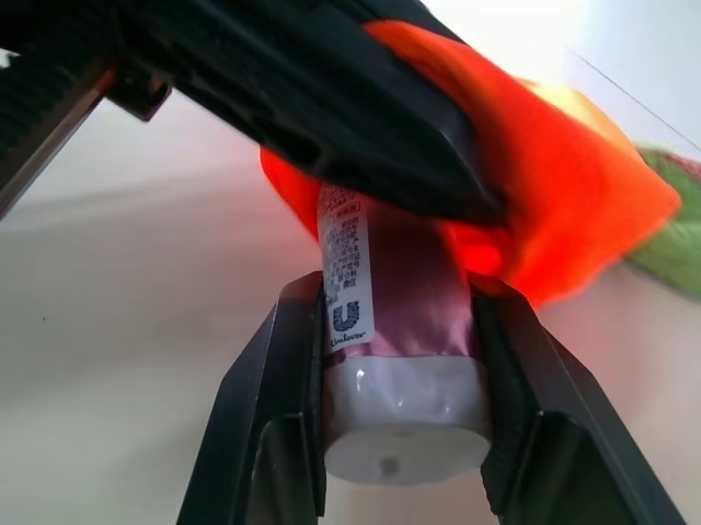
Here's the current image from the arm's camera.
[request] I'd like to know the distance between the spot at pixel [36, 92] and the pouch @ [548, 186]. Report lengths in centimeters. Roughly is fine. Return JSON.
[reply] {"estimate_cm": 8}
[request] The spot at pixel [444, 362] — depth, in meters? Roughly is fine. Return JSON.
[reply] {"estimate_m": 0.07}
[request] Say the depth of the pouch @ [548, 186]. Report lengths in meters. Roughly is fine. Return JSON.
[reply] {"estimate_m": 0.07}
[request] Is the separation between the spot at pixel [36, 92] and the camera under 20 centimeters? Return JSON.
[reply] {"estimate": true}
